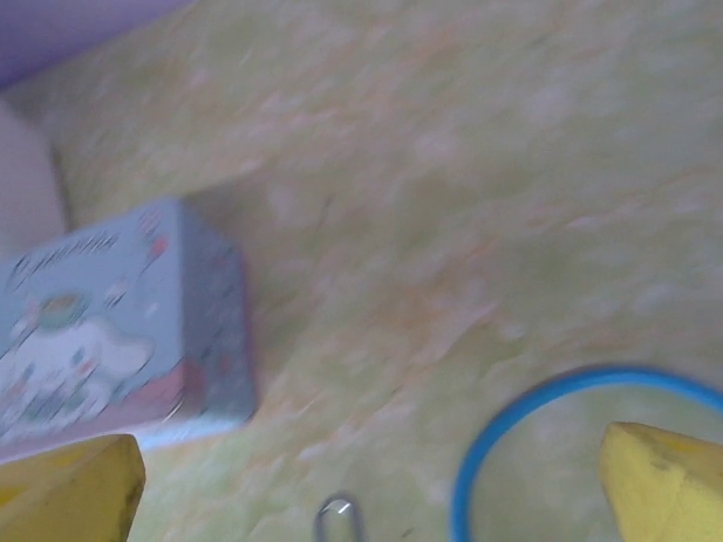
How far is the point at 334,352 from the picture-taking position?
0.279 metres

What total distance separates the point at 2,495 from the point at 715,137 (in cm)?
33.7

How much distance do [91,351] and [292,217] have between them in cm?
15.2

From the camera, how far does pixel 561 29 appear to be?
0.318m

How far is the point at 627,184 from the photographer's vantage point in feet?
0.862

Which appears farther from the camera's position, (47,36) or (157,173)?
(47,36)

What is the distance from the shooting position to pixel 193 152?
384 mm

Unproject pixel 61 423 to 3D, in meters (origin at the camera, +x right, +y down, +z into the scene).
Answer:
(-0.153, 0.078, 0.229)

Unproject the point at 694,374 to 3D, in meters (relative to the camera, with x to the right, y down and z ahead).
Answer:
(0.161, 0.050, 0.218)

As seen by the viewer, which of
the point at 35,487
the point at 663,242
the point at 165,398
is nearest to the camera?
the point at 35,487

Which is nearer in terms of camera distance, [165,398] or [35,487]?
[35,487]

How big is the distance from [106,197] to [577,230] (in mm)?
377

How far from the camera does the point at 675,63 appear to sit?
282mm

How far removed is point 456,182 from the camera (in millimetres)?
298

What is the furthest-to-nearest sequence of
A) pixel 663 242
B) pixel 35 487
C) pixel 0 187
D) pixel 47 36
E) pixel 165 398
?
pixel 47 36 > pixel 0 187 > pixel 663 242 > pixel 165 398 > pixel 35 487

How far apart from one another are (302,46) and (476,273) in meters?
0.259

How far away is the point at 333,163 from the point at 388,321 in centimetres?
12.9

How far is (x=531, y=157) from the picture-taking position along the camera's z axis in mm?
288

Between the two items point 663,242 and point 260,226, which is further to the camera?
point 260,226

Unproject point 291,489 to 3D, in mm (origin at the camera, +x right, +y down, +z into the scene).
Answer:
(-40, 124, 256)

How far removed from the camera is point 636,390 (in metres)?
0.223

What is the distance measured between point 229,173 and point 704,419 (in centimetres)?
34.0

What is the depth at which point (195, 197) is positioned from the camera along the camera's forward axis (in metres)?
0.365
